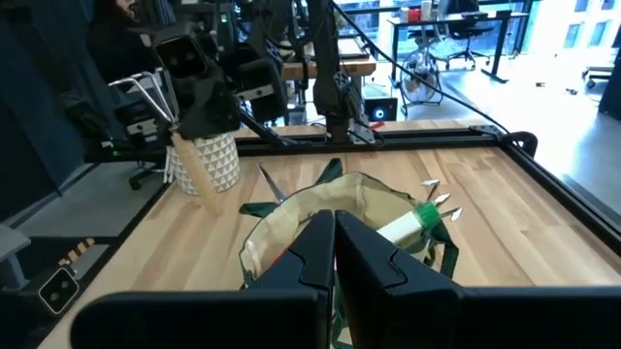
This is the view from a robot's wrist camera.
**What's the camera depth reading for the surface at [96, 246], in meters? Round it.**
1.77 meters

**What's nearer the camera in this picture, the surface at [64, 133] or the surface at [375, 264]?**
the surface at [375, 264]

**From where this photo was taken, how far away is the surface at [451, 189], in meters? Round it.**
0.58 meters

